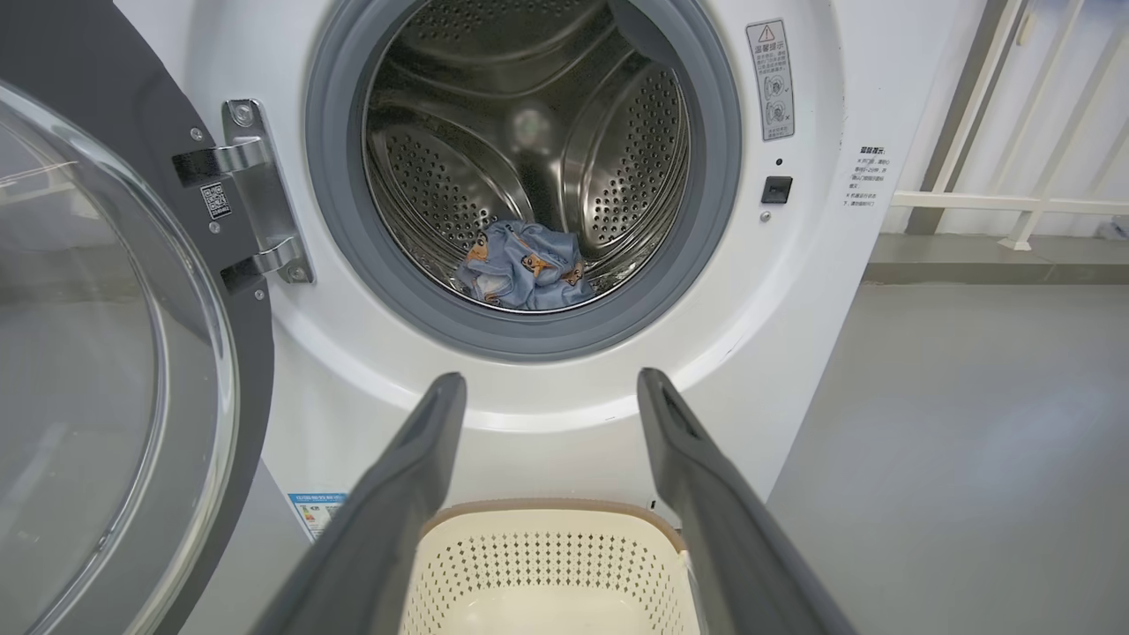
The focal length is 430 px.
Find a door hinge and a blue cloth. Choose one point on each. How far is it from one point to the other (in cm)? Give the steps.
Door hinge: at (244, 161), depth ≈ 28.6 cm
Blue cloth: at (519, 272), depth ≈ 49.5 cm
Difference across the image ≈ 17.6 cm
Depth difference = 49.5 - 28.6 = 20.9 cm
Straight-line distance = sqrt(difference across the image^2 + depth difference^2) = sqrt(17.6^2 + 20.9^2) = 27.3 cm
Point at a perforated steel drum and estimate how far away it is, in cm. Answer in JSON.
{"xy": [527, 129], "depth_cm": 65.0}
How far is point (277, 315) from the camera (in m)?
0.36
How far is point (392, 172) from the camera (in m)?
0.67
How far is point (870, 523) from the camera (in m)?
0.59
